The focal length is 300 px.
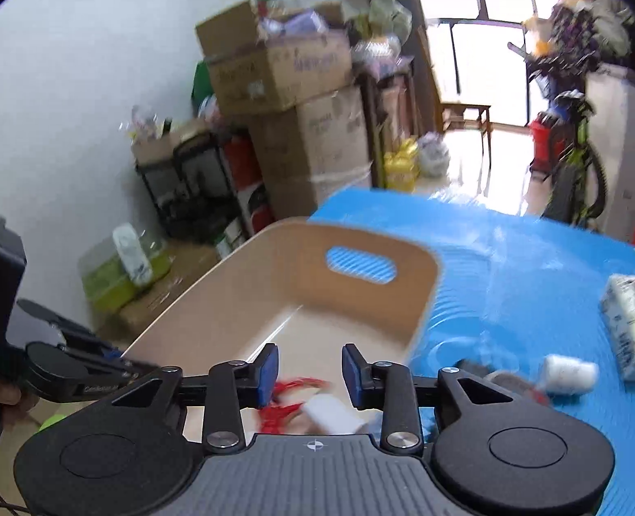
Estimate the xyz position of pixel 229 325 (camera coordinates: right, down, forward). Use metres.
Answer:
(-0.099, 0.075, 0.328)

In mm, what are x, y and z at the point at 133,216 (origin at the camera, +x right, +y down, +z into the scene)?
(-784, -193, 1132)

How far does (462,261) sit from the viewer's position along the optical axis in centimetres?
42.0

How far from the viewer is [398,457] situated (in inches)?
1.95

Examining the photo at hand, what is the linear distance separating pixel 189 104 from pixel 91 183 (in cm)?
60.4

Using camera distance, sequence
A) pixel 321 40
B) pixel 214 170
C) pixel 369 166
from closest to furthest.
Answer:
1. pixel 321 40
2. pixel 214 170
3. pixel 369 166

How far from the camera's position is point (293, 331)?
37.3 centimetres

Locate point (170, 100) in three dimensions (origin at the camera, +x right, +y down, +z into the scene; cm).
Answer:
(-67.1, -74.6, 115.8)

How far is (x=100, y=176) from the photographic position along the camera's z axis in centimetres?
97.5

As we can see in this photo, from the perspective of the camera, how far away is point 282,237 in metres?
0.359

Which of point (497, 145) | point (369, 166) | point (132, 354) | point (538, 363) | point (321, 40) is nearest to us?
point (132, 354)

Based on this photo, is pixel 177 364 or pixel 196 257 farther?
pixel 196 257

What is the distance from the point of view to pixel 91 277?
0.881 m

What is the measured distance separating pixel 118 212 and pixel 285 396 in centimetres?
116.8

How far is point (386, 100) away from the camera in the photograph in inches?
55.85

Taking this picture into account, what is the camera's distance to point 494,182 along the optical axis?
63.46 inches

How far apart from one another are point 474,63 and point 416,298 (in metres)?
3.140

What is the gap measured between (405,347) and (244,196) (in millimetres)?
1011

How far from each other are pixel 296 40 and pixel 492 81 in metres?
2.575

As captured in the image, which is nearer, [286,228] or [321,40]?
[286,228]

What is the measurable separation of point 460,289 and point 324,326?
0.618 feet

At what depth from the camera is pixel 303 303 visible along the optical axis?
39.8 cm

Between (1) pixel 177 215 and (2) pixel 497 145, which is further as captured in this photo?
(2) pixel 497 145
